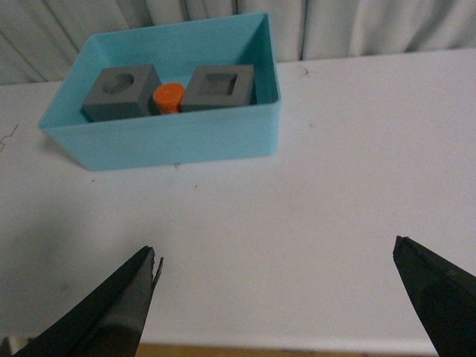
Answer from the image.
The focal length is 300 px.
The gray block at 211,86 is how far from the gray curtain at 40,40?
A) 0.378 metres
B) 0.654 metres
A
